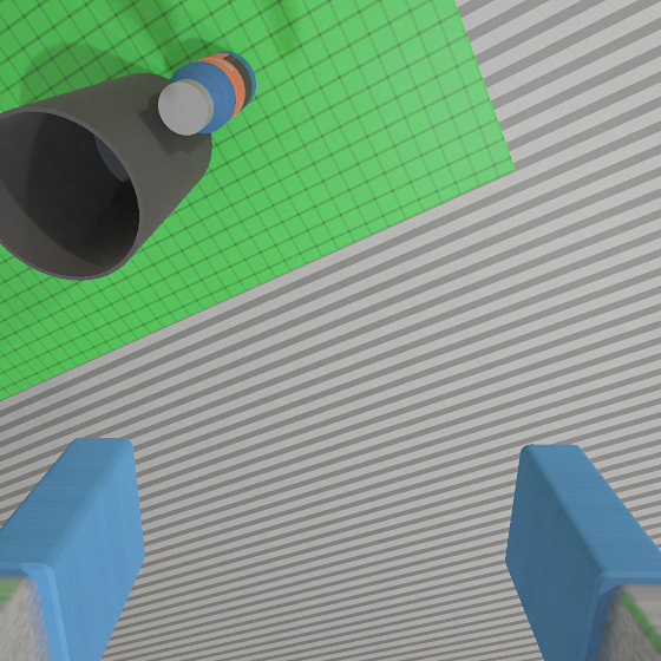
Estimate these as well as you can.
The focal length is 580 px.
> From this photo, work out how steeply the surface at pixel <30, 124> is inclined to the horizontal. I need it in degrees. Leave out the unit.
89
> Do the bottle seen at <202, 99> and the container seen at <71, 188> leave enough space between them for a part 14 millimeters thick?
No.
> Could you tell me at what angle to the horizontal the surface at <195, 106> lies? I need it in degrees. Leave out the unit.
0
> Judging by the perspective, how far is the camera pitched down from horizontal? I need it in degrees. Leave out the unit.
59
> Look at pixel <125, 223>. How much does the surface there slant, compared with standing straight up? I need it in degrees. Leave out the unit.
1
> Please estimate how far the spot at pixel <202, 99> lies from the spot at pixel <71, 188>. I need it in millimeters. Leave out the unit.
146
